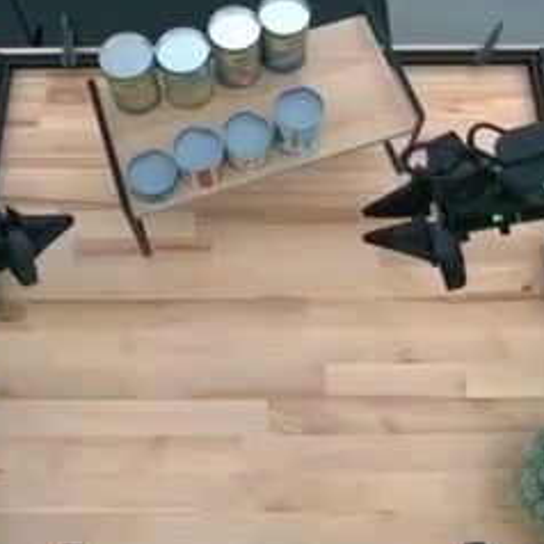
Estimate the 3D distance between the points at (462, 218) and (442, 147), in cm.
7.8
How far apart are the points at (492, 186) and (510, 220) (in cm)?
4.1
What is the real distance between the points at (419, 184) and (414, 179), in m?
0.008
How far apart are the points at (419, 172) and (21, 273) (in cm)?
44.0
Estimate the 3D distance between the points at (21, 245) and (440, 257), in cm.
43.6
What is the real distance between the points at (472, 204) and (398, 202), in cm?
9.7
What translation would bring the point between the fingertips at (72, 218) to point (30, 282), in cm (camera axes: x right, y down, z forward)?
-1.6, 6.2, -11.1
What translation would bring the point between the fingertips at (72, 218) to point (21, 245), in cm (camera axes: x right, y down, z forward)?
-2.1, 2.1, -12.5
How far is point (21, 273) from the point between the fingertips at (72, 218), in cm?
13.1
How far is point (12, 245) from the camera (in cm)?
77.9
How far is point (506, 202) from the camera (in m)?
0.710
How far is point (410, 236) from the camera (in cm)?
74.0
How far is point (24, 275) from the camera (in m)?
0.790
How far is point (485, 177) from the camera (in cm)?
72.8
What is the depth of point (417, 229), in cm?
71.9
